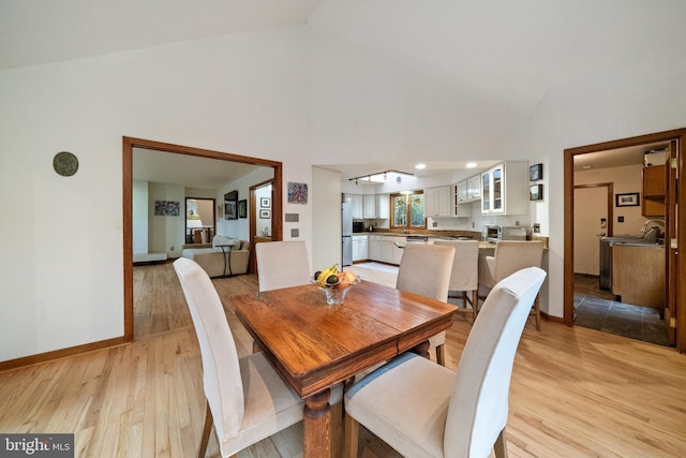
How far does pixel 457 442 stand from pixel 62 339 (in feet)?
10.1

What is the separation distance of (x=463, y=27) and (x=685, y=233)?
276 cm

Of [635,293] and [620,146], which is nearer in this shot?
[620,146]

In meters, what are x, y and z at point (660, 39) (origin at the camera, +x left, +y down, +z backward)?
(-2.75, -1.64, -2.20)

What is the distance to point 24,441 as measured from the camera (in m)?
1.36

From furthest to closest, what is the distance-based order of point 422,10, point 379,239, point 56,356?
point 379,239
point 422,10
point 56,356

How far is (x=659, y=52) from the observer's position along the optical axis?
226cm

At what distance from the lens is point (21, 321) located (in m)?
2.03

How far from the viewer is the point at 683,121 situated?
2.21 m

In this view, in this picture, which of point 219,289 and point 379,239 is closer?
point 219,289

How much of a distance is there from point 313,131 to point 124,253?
265 cm

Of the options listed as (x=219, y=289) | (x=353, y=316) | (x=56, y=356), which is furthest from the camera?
(x=219, y=289)

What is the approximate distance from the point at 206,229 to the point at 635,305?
413 inches

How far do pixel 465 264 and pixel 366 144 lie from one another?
208 centimetres

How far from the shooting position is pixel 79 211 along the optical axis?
2213 mm

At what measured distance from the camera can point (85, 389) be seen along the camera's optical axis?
5.79 ft

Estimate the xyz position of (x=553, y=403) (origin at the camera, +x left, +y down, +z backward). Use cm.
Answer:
(-134, 111, -162)

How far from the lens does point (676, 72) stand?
2.22 metres

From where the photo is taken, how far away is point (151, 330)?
2707 millimetres

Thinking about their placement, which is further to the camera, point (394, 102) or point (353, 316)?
point (394, 102)

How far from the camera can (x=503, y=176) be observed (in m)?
3.40

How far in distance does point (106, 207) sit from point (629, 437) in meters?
4.03

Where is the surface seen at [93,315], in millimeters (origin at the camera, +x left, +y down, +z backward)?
(2230, 777, -2281)
